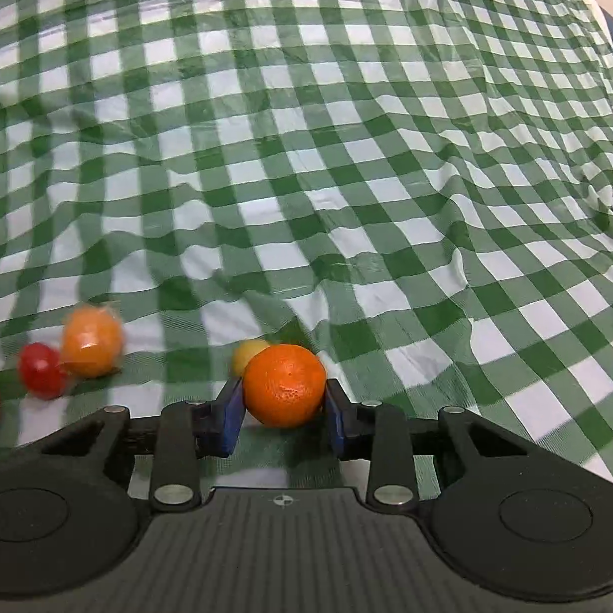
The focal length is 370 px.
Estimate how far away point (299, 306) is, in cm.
22.5
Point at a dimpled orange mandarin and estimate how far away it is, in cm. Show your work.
Pixel: (284, 385)
Edges: (284, 344), (284, 428)
Span in the image = 428 − 344 = 84 px
Real span ≈ 3.2 cm
Depth = focal length × real span ÷ span in the image = 370 × 3.2 ÷ 84 = 14.1 cm
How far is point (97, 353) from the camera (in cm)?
17.9
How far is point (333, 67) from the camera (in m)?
0.37
